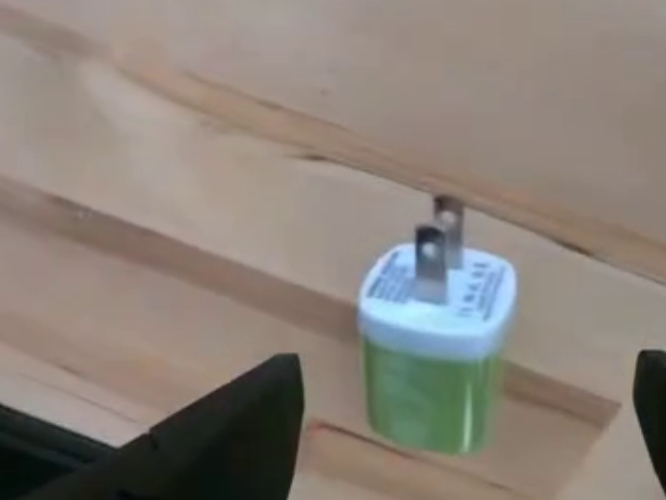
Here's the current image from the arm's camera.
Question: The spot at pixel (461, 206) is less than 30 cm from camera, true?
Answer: yes

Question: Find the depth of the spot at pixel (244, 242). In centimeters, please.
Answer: ~16.3 cm

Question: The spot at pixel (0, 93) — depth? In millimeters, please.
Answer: ~163 mm

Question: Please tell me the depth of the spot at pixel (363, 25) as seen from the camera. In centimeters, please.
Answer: ~12.2 cm

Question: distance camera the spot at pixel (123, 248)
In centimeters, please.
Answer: ~17.9 cm

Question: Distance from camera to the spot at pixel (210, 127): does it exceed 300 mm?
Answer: no

